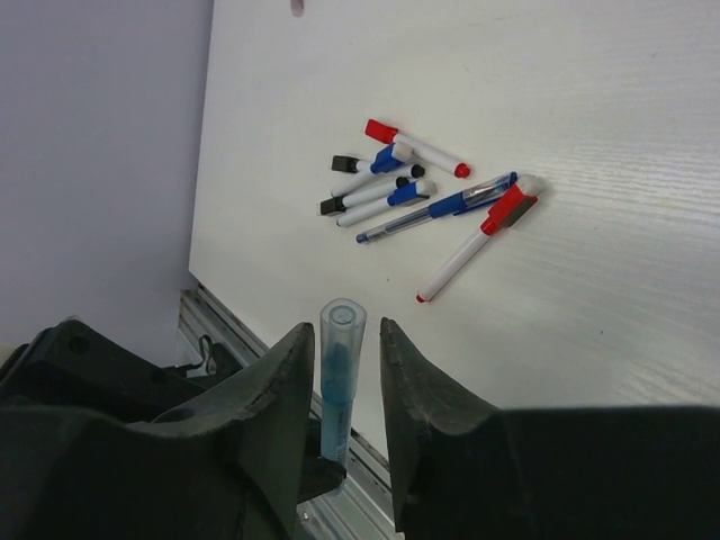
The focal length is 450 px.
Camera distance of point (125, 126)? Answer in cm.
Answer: 65.6 centimetres.
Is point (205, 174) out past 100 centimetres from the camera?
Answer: No.
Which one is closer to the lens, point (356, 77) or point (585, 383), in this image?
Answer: Point (585, 383).
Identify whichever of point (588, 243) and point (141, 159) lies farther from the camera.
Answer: Point (141, 159).
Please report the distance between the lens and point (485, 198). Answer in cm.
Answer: 26.1 centimetres.
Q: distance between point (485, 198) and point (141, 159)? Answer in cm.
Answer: 60.3 centimetres.
